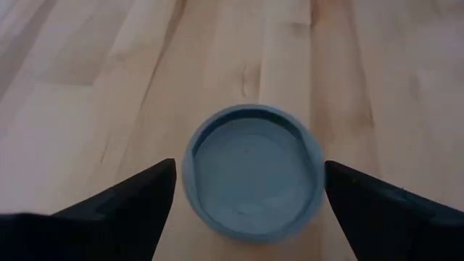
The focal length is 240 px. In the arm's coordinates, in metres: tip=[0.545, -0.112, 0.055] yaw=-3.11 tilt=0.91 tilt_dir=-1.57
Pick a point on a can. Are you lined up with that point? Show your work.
Can: pixel (253, 172)
Going straight down, the gripper lands at: (255, 173)
Offset right in the image ≈ 0.000 m
Offset up in the image ≈ 0.001 m
Image right, in the arm's axes = (cos(yaw), sin(yaw)) = (cos(-3.11), sin(-3.11)) = (-1.000, -0.032)
Image up, in the arm's axes = (-sin(yaw), cos(yaw)) = (0.032, -1.000)
Move = offset right × image right + offset up × image up = 0.000 × (-1.000, -0.032) + 0.001 × (0.032, -1.000) = (0.000, -0.001) m
New position = tip + move = (0.545, -0.112) + (0.000, -0.001) = (0.545, -0.113) m
Distance to move = √(0.000² + (-0.001)²) = 0.001 m
Lined up (within 0.02 m)? 0.001 < 0.02, so yes
